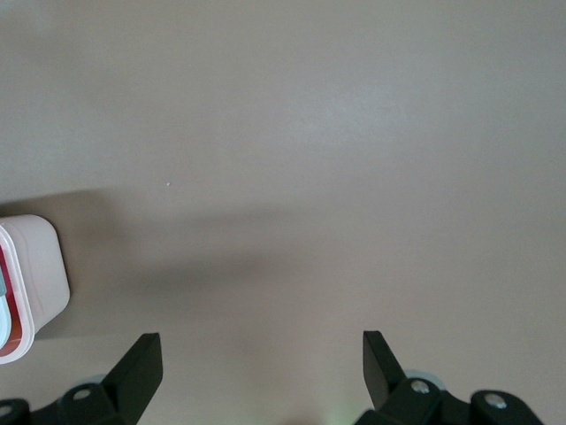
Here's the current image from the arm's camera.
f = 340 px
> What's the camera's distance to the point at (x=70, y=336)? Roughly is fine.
Around 67 cm
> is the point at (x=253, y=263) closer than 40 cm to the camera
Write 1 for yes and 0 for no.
0
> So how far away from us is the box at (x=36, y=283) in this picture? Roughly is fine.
Around 55 cm
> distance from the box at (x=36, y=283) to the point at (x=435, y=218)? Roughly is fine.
Around 68 cm
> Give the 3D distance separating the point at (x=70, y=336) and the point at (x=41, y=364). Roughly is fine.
Around 9 cm
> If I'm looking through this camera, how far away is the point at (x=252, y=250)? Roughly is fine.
Around 63 cm
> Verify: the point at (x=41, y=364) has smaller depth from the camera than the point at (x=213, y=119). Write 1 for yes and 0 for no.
0
